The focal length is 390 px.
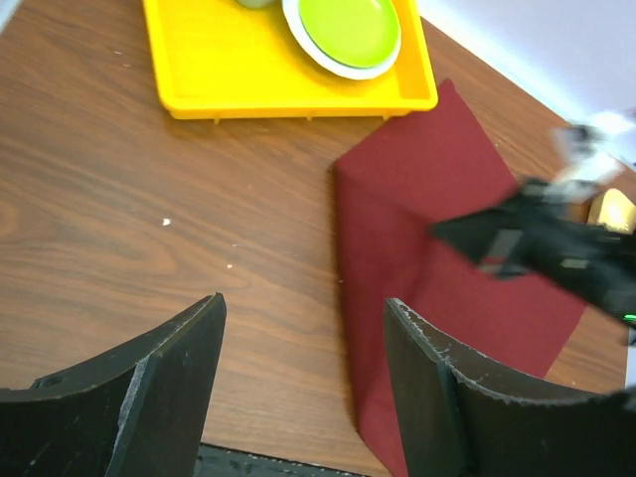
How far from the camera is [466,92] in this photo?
0.667 m

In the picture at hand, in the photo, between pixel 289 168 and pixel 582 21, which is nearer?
pixel 289 168

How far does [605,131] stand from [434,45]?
1.337ft

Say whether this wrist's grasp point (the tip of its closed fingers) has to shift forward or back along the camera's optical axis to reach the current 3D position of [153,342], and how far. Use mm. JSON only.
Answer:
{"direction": "back", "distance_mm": 51}

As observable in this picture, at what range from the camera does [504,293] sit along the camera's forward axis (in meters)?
0.640

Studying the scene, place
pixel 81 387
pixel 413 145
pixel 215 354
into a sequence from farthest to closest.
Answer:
pixel 413 145
pixel 215 354
pixel 81 387

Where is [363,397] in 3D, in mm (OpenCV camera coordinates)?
(51, 205, 511)

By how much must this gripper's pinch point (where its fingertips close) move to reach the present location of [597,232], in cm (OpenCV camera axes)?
(24.3, -3.3, 18.1)

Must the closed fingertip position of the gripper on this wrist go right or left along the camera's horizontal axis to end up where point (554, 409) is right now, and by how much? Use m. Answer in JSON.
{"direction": "right", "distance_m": 0.034}

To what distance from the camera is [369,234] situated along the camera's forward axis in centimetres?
54.8

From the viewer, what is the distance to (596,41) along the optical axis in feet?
2.108

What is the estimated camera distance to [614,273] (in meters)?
0.308

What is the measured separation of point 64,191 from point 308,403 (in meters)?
0.369

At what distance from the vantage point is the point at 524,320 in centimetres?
65.1

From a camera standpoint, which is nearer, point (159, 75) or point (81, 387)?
point (81, 387)

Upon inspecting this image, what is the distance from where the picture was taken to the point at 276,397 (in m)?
0.466

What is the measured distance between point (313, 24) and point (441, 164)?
0.284 meters

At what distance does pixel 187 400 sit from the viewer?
10.7 centimetres

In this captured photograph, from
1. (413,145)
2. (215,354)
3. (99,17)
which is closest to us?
(215,354)

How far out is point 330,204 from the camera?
0.530 m

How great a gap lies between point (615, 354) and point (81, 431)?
93.0 centimetres

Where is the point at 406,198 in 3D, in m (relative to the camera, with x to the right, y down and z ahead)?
(0.124, -0.065, 0.584)

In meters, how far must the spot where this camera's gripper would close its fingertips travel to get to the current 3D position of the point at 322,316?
0.363

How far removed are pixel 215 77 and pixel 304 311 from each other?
316mm

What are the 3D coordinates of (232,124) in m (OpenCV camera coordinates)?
(-0.117, -0.148, 0.487)

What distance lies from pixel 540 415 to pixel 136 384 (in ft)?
0.236

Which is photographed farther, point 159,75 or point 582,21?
point 582,21
